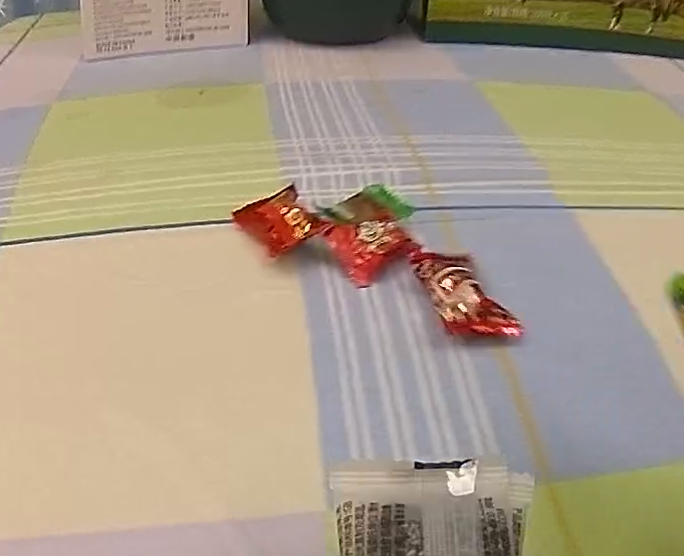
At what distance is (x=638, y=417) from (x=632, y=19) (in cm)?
46.0

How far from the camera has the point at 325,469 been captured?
0.243 m

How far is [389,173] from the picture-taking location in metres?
0.400

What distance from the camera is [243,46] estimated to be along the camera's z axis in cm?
57.2

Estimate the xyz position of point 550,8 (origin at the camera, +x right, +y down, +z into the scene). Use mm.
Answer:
(167, -233, 586)

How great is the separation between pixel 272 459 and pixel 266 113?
27.5cm

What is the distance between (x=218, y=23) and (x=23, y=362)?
14.31 inches

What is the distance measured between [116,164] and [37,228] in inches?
2.69

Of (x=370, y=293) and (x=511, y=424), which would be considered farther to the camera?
(x=370, y=293)

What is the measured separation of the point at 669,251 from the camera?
358 millimetres

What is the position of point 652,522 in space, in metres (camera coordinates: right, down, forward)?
(0.104, 0.080, 0.225)

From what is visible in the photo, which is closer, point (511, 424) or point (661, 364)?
point (511, 424)

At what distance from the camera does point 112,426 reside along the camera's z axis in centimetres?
25.7

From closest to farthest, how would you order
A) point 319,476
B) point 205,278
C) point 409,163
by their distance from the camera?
point 319,476
point 205,278
point 409,163

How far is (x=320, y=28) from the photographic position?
566 mm

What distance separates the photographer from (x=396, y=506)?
152 millimetres

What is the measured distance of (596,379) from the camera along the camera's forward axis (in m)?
0.281

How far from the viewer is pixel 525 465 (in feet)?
0.805

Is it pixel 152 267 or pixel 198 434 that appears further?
pixel 152 267

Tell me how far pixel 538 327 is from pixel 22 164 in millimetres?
306

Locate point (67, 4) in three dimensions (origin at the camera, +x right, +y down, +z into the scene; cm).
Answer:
(-37.7, -38.0, 92.4)

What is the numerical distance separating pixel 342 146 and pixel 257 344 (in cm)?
16.8

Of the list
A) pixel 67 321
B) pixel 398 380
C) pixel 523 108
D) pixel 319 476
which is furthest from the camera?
pixel 523 108
